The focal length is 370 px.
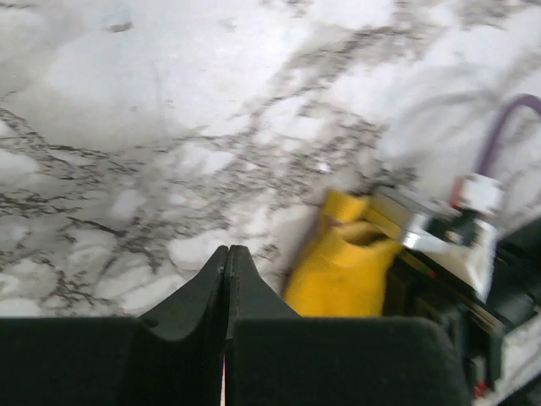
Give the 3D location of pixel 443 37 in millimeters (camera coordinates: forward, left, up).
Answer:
(238, -109, 105)

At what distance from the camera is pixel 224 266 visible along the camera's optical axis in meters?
0.12

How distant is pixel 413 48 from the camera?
22.7 cm

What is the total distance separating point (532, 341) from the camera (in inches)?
20.98

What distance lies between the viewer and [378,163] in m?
0.24

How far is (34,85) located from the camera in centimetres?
12.7

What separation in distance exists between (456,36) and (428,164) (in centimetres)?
8.5

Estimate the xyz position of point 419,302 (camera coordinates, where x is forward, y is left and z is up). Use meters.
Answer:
(0.230, -0.091, -0.061)

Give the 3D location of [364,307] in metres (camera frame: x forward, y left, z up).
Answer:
(0.246, -0.062, -0.069)

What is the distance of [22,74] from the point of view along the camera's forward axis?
12.5 centimetres

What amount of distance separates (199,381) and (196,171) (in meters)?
0.13

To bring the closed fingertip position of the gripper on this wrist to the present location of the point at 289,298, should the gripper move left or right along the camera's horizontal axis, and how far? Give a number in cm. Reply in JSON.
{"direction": "right", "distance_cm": 2.8}

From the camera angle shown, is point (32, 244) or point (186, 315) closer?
point (186, 315)

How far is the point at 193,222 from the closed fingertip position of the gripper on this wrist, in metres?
0.04

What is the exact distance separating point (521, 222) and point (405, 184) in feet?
0.68

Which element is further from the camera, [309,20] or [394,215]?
[394,215]

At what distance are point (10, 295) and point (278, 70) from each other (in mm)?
156

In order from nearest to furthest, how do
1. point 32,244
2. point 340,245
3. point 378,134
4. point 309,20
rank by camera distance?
1. point 32,244
2. point 309,20
3. point 340,245
4. point 378,134

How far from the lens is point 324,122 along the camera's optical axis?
20.6 centimetres

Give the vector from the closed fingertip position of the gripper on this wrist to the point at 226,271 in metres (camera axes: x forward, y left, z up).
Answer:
(-0.038, -0.003, -0.001)

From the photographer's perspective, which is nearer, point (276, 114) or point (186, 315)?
point (186, 315)

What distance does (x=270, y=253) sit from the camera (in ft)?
0.70

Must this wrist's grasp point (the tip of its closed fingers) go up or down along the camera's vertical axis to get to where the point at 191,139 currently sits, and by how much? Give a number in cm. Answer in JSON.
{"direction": "up", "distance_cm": 4.9}

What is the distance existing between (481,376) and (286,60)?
0.776 ft

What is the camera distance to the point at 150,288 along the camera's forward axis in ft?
0.59

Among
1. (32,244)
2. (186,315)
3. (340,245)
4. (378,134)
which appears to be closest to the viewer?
(186,315)

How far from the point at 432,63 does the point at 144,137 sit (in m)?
0.19
